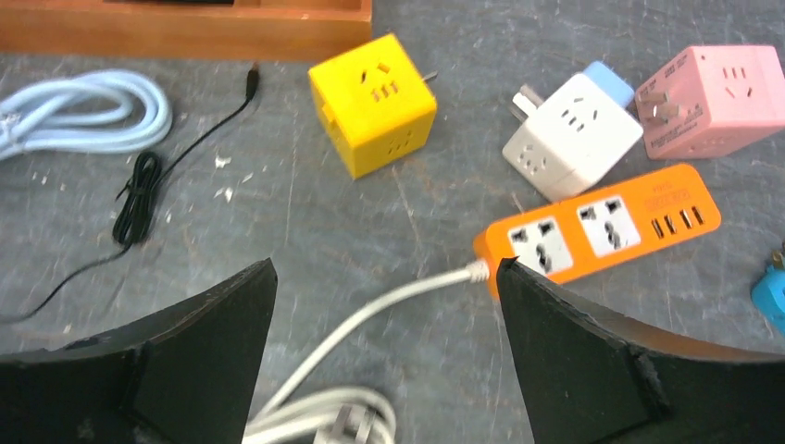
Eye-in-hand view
If the yellow cube socket started tipping sideways toward the white plug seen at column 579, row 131, which side of the yellow cube socket, right or left as the camera sees it, would need a brace?

right

If the yellow cube socket should be pushed toward the orange power strip, do the fingers go on its left or right side in the camera image?

left

Suppose the image is a map with north at the top. Is the red cube adapter north of the orange power strip?

yes

An arrow in the image starts at the orange power strip and ends at the red cube adapter. Ignoring vertical movement, which way does it point, right or left?

right

If we cropped this photo down to only its left half, would the red cube adapter still be in it?

no

